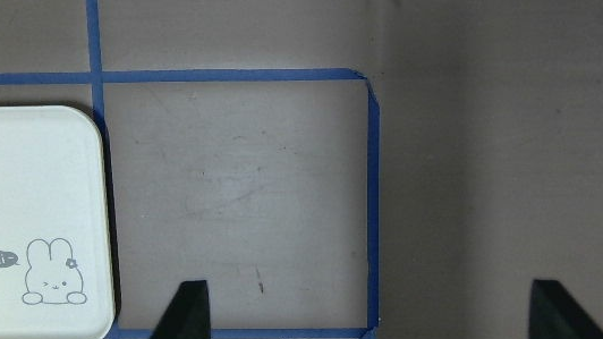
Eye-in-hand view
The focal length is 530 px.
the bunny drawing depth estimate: 479 millimetres
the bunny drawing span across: 47 millimetres
